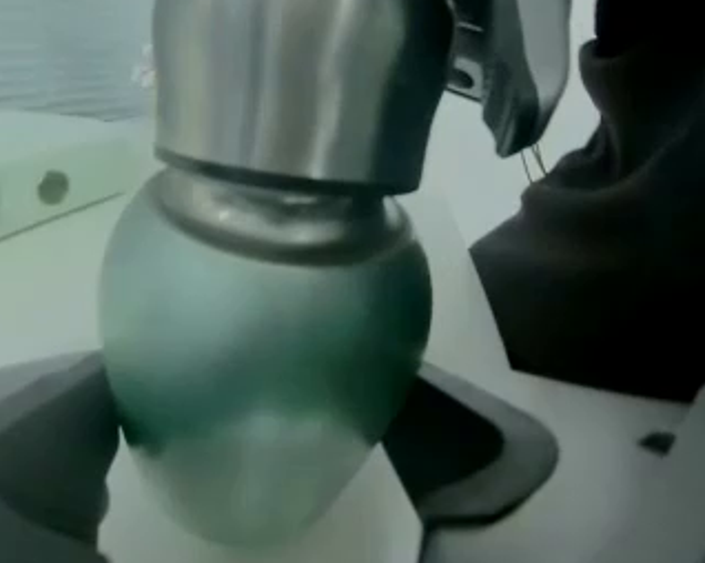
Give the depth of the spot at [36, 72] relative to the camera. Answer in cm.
roughly 28.1 centimetres
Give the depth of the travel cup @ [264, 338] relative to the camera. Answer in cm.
roughly 6.4 centimetres
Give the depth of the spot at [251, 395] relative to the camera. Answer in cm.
roughly 7.0 centimetres
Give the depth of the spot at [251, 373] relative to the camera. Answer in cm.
roughly 6.7 centimetres
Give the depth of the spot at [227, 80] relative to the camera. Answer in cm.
roughly 4.9 centimetres
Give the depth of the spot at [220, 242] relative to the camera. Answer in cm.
roughly 6.0 centimetres
